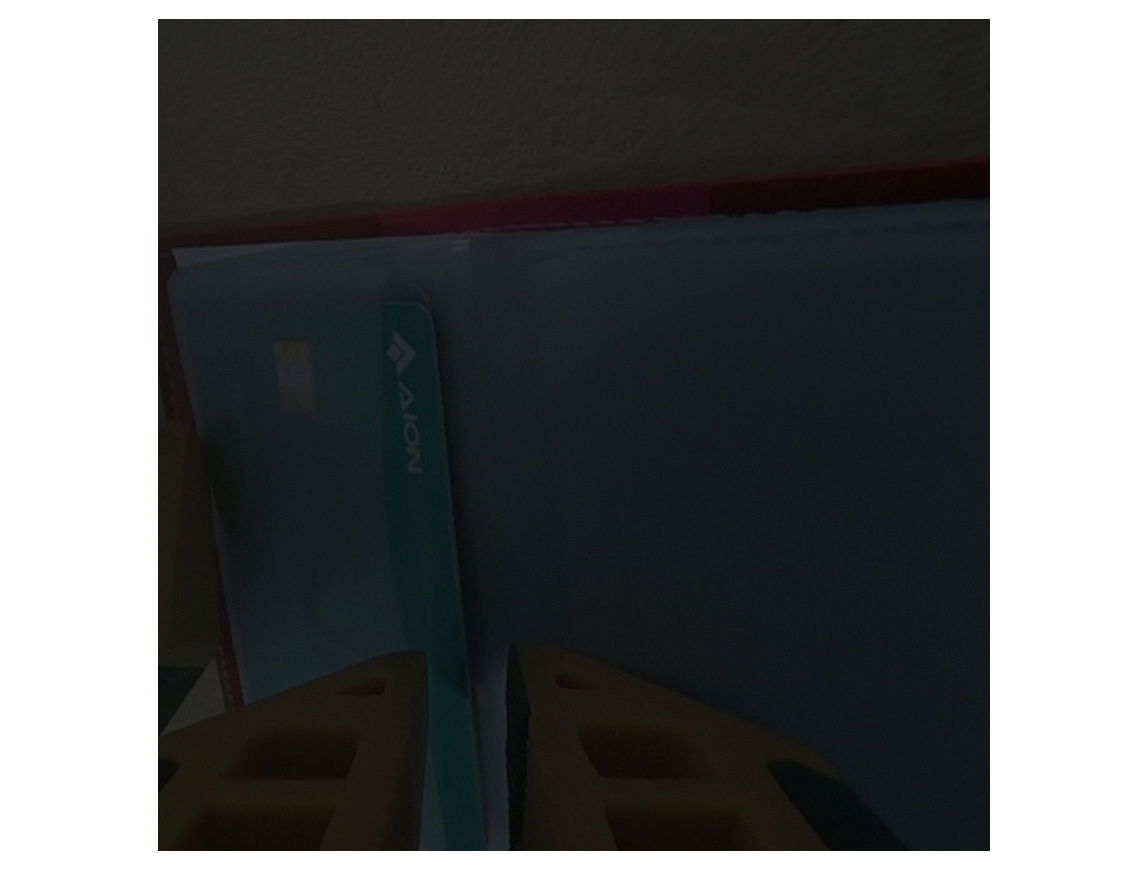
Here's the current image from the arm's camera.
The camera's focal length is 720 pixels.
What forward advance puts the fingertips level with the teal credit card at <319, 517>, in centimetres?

2.2 cm

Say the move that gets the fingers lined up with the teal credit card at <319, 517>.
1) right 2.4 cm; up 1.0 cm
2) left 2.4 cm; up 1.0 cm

2

